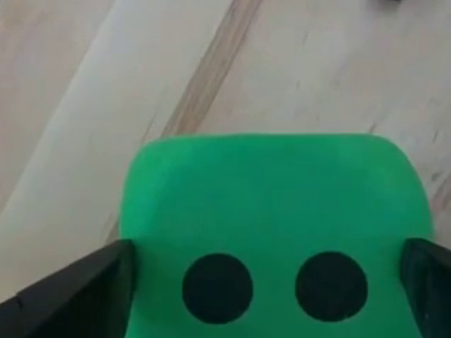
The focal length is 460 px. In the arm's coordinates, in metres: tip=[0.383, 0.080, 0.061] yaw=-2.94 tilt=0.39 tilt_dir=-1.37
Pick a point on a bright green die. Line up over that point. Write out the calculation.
Bright green die: at (265, 199)
Going straight down, the gripper lands at: (273, 255)
Gap right in the picture ~ -0.002 m
Gap up in the picture ~ 0.014 m
Picture right, in the arm's axes = (cos(yaw), sin(yaw)) = (cos(-2.94), sin(-2.94)) = (-0.980, -0.200)
Picture up, in the arm's axes = (-sin(yaw), cos(yaw)) = (0.200, -0.980)
Move = gap right * picture right + gap up * picture up = -0.002 * (-0.980, -0.200) + 0.014 * (0.200, -0.980) = (0.005, -0.013) m
New position = tip + move = (0.383, 0.080) + (0.005, -0.013) = (0.388, 0.067) m
Length of the move = sqrt(0.005**2 + (-0.013)**2) = 0.014 m
Lined up to begin with (within 0.02 m)? 0.014 < 0.02, so yes
